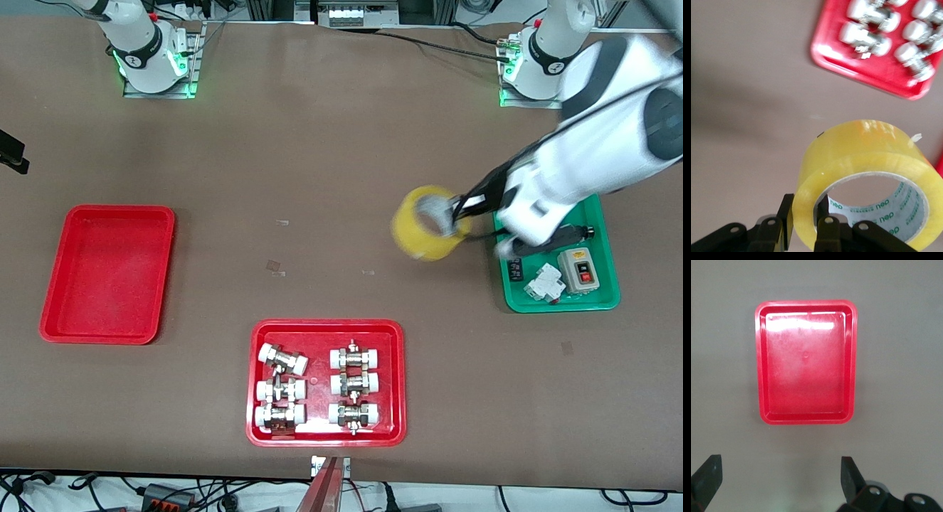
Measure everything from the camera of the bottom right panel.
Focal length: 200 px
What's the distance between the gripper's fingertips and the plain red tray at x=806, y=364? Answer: 0.428 metres
